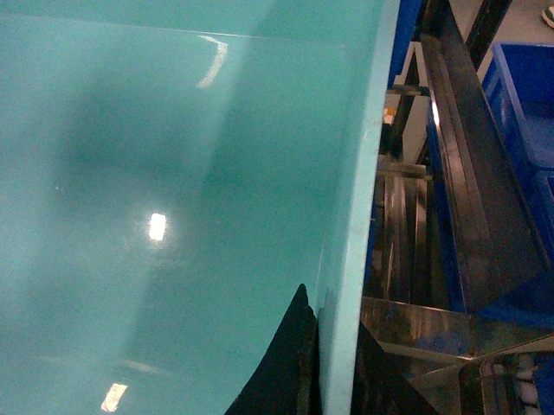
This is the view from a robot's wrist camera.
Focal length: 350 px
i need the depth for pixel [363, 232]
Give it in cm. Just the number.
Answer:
7.3
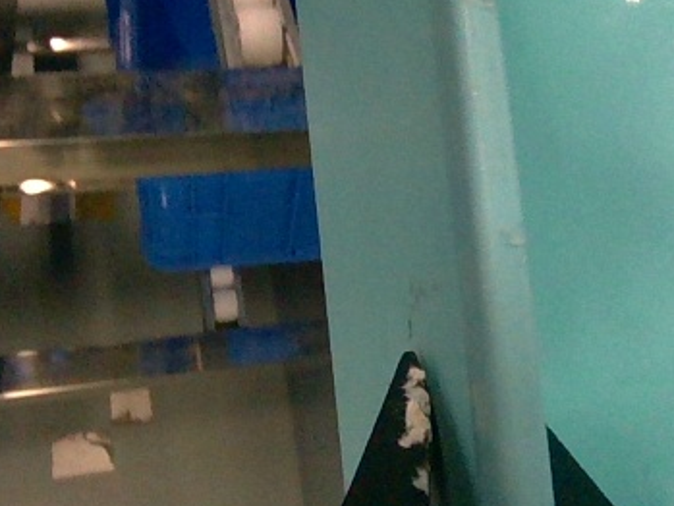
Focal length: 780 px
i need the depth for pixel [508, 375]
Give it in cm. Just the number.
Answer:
6.6
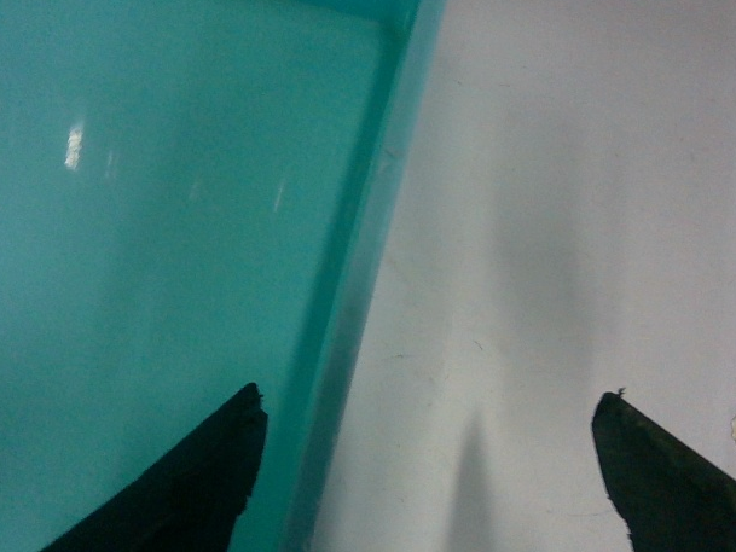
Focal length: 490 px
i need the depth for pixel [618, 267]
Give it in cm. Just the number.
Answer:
17.0
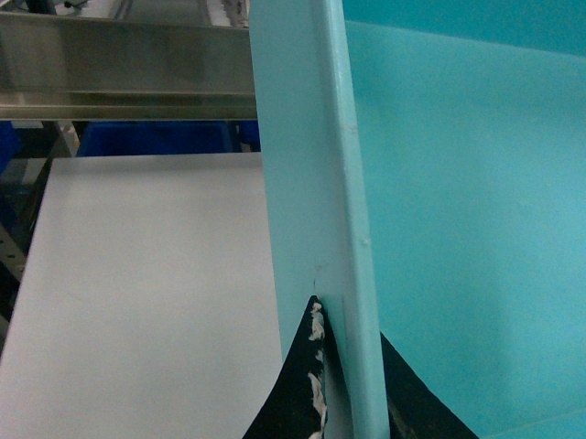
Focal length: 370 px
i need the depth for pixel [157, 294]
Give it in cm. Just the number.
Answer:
37.5
